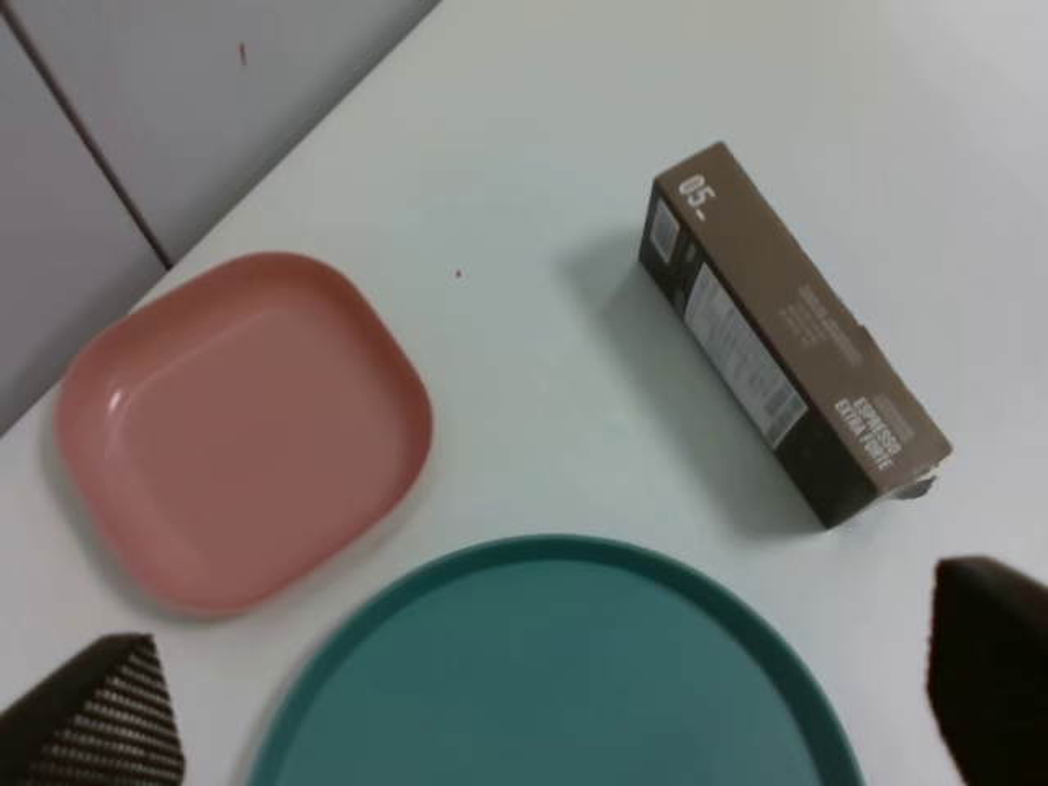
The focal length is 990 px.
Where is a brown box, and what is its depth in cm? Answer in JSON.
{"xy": [853, 438], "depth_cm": 35.5}
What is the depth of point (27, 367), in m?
0.43
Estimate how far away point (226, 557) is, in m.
0.38
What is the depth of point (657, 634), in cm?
36.8
